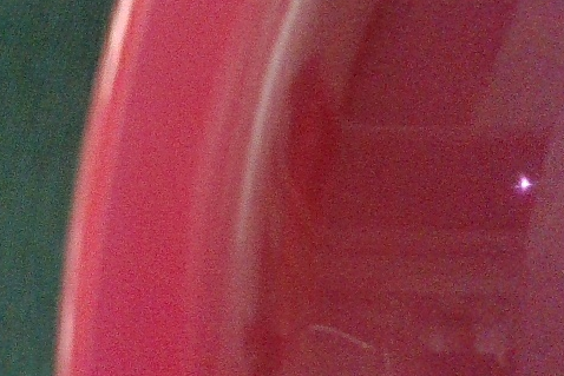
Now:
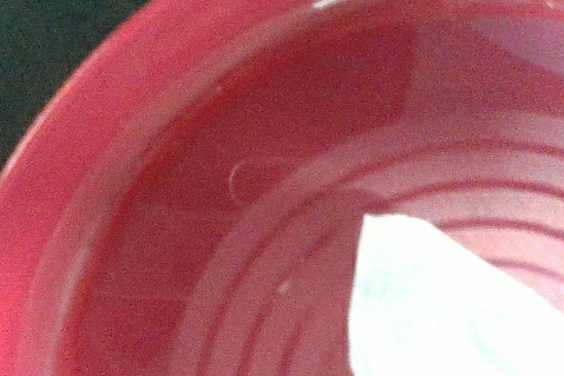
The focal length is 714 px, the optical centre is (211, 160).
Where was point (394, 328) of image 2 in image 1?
out of view
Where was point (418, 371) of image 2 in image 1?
out of view
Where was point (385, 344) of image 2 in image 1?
out of view
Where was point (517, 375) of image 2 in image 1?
out of view
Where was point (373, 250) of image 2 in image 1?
out of view
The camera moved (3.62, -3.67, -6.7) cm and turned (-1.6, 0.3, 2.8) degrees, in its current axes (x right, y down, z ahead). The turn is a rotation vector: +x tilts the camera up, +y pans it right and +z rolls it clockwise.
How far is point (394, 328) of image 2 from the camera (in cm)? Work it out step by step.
In image 1: out of view, so can't triangulate
Depth by eye ≈ 12.8 cm
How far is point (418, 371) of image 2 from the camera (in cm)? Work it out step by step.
In image 1: out of view, so can't triangulate
Depth by eye ≈ 12.7 cm
